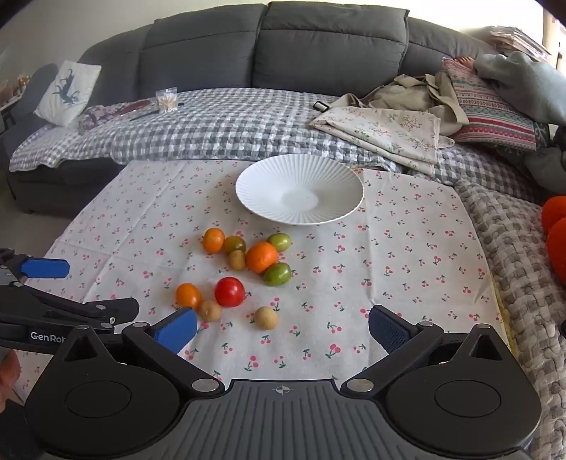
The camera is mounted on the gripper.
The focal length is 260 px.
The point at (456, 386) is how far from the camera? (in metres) roughly 0.048 metres
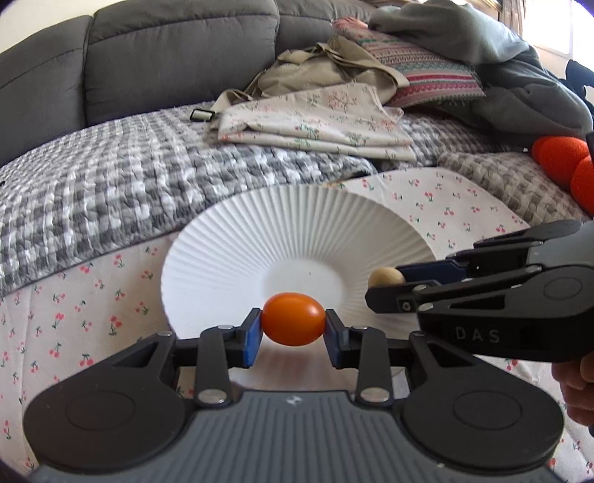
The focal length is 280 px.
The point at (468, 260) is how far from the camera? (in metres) roughly 0.152 metres
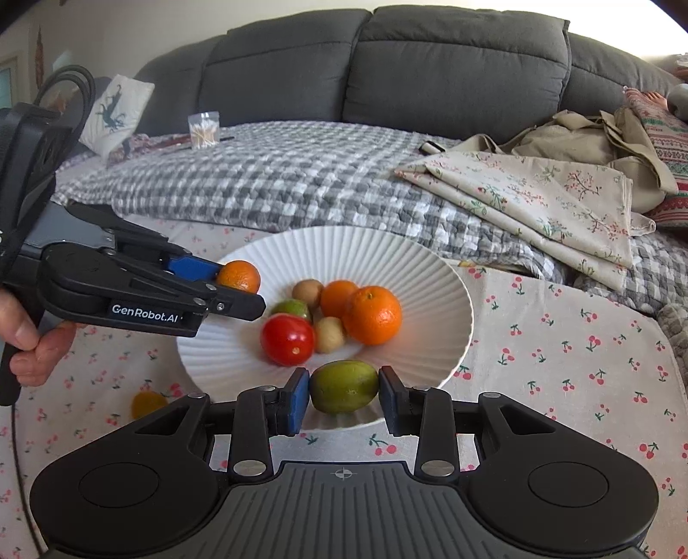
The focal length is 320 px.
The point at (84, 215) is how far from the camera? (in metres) roughly 0.158 metres
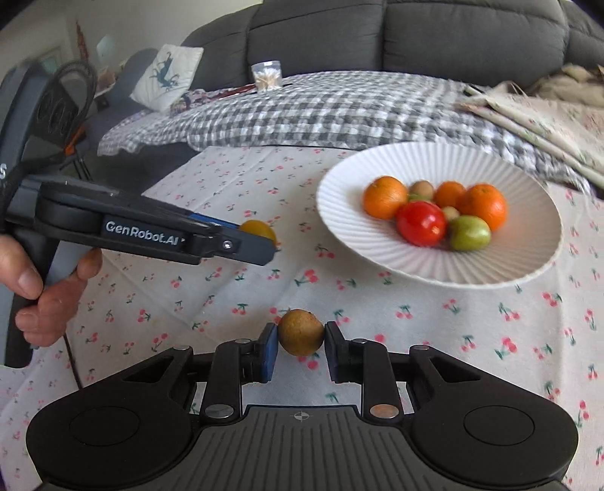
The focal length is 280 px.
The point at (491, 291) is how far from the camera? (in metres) roughly 0.172 metres
